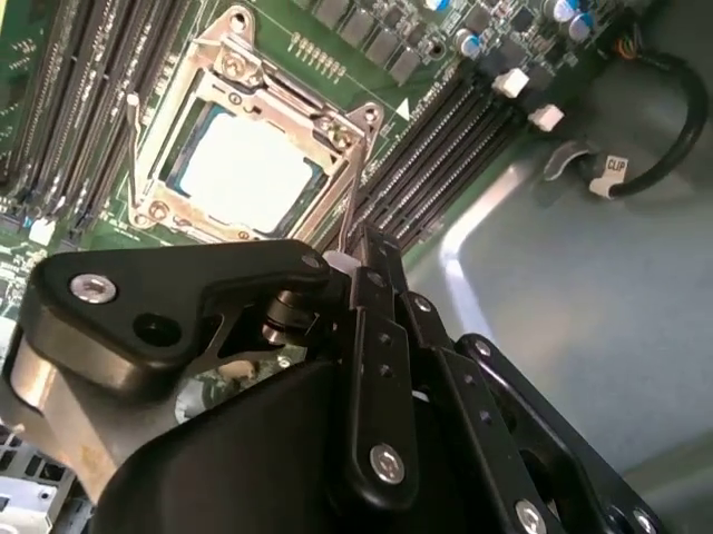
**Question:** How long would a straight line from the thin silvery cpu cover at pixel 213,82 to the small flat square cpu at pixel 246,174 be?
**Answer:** About 3.6 centimetres.

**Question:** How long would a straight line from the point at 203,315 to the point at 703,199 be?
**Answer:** About 13.2 centimetres.

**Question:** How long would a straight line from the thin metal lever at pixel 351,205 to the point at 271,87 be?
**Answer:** About 5.9 centimetres.

